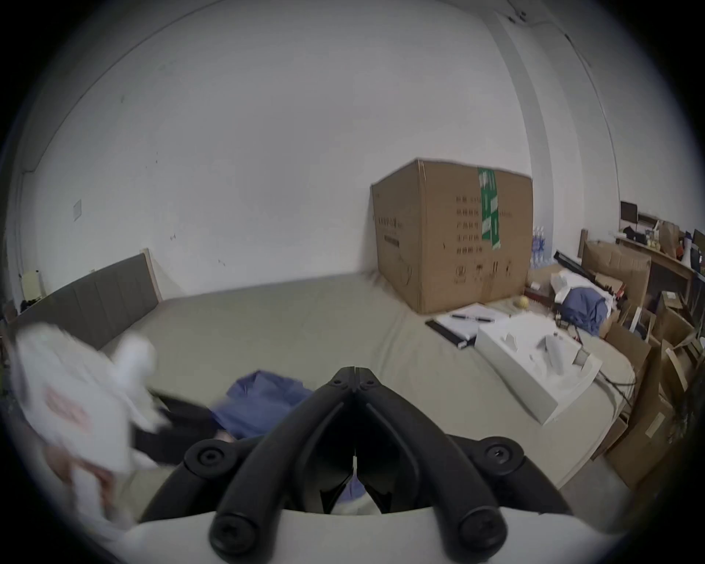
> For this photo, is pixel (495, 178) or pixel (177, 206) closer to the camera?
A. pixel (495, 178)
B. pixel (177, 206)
A
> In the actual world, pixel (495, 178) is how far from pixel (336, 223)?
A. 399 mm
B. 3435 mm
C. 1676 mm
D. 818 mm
D
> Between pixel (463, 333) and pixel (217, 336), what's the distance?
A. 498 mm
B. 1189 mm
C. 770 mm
C
